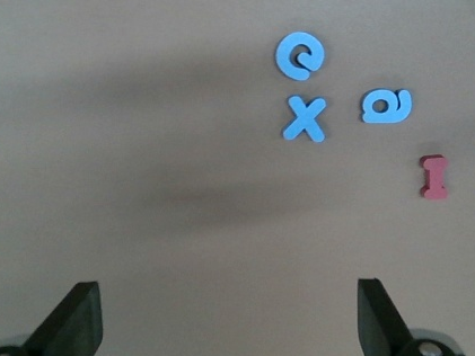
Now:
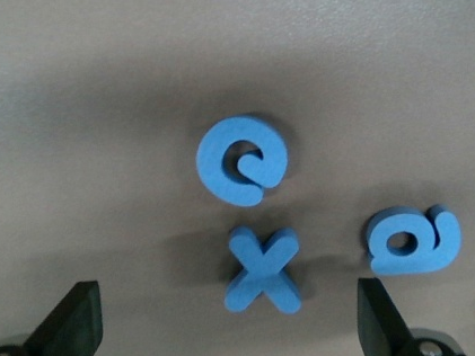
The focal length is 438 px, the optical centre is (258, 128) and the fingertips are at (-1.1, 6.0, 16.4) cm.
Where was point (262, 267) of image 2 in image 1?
[305, 114]
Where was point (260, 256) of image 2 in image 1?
[304, 108]
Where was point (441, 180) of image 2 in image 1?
[403, 74]
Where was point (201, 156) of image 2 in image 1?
[278, 52]
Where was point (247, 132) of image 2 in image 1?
[304, 40]
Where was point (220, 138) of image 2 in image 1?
[289, 43]
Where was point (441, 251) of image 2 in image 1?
[401, 111]
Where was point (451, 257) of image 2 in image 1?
[406, 115]
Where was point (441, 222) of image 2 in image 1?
[401, 95]
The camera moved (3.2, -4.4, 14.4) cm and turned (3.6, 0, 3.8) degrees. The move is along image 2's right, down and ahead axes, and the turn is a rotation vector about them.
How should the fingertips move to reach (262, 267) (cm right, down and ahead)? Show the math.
In image 1: (305, 114)
Lens distortion: small
With the camera's turn undone = (305, 114) rotated by (-3.6, 0, -3.8) degrees = (305, 138)
Disparity in y = 138 - 267 = -129 px
Pixels from centre = 138 - 128 = 10 px
Depth = (focal length * move down - pixels from centre * move ahead) / disparity = (438 * (-4.4) - 10 * 14.4) / (-129) = (-1927.2 - 144) / (-129) = -2071.2 / (-129) = 16.1 cm
Right of the camera = (x - centre x) * depth / focal length = (262 - 258) * 16.1 / 438 = 0.1 cm
Down from the camera = (y - centre y) * depth / focal length = (267 - 128) * 16.1 / 438 = 5.1 cm
From the fingertips = (right, down, depth) - fingertips = (0.1, 5.1, 16.1) - (-1.1, 6.0, 16.4) = (1.2, -0.9, -0.3) cm
Between the fingers? yes
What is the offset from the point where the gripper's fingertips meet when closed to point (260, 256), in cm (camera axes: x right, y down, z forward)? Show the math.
In image 1: (304, 108)
Lens distortion: small
With the camera's turn undone = (304, 108) rotated by (-3.6, 0, -3.8) degrees = (303, 133)
Disparity in y = 133 - 256 = -123 px
Pixels from centre = 133 - 128 = 5 px
Depth = (focal length * move down - pixels from centre * move ahead) / disparity = (438 * (-4.4) - 5 * 14.4) / (-123) = (-1927.2 - 72) / (-123) = -1999.2 / (-123) = 16.3 cm
Right of the camera = (x - centre x) * depth / focal length = (260 - 258) * 16.3 / 438 = 0.1 cm
Down from the camera = (y - centre y) * depth / focal length = (256 - 128) * 16.3 / 438 = 4.8 cm
From the fingertips = (right, down, depth) - fingertips = (0.1, 4.8, 16.3) - (-1.1, 6.0, 16.4) = (1.2, -1.2, -0.1) cm
Between the fingers? maybe
